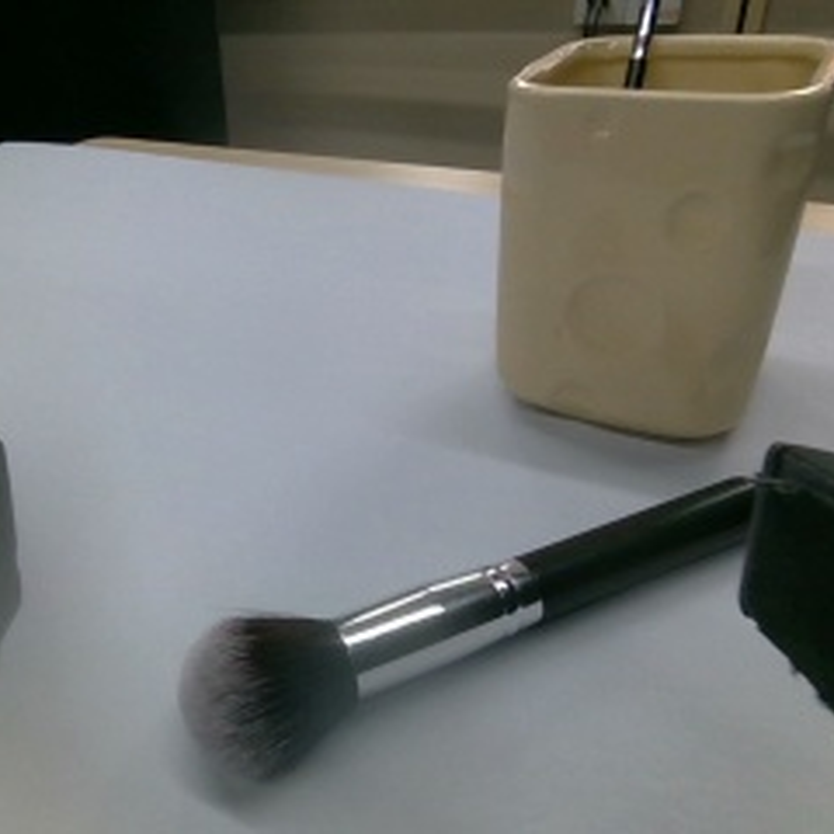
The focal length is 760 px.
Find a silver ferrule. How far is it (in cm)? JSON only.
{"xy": [436, 623], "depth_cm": 17.8}
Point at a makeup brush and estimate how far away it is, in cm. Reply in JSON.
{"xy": [279, 672], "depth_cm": 16.3}
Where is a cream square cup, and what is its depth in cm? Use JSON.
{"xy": [655, 172], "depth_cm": 19.8}
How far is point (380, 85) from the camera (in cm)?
154.8
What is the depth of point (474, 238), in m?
0.40
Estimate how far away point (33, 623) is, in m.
0.21
